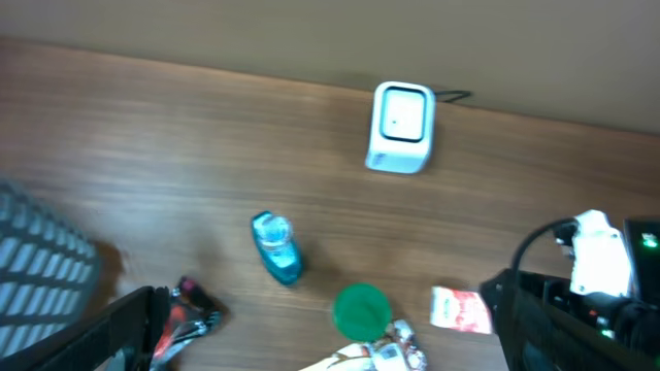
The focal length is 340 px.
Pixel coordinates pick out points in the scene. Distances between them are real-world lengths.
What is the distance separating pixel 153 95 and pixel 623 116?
2.833 feet

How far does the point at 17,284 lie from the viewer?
298mm

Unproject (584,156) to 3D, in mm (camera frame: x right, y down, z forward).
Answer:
(466, -55, 609)

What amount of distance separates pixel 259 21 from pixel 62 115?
359 millimetres

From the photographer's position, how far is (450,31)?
0.502 meters

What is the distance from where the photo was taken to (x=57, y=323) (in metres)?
0.370

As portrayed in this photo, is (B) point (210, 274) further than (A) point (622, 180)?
No

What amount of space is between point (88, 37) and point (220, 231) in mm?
442

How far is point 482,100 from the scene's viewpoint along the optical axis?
24.83 inches

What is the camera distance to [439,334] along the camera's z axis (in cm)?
46.4

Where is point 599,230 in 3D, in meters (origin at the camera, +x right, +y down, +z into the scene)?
(0.251, 0.041, 0.308)

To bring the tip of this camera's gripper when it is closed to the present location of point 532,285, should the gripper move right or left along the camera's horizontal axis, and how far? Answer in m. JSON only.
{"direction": "right", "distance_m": 0.191}

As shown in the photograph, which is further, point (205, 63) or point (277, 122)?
point (205, 63)

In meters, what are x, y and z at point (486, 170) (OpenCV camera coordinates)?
(0.269, -0.027, 0.577)

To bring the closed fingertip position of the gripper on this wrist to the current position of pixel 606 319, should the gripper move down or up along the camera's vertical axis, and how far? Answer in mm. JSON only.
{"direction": "down", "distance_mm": 74}

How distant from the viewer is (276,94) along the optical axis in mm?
597

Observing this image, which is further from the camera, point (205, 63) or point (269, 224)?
point (205, 63)

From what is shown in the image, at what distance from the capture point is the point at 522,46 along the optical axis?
1.679ft

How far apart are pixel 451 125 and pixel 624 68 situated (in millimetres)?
271

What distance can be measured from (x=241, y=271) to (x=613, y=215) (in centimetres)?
61.9

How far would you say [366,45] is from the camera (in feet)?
1.795

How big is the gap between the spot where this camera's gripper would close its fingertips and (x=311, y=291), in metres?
0.394

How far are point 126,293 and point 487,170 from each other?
58.8 cm

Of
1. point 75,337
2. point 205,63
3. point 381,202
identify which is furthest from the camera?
point 205,63

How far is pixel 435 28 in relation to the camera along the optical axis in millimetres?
500

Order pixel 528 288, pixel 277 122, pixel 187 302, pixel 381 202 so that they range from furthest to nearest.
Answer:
pixel 277 122
pixel 381 202
pixel 187 302
pixel 528 288

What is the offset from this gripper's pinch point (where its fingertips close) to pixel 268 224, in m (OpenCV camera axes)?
(-0.058, 0.003, 0.224)
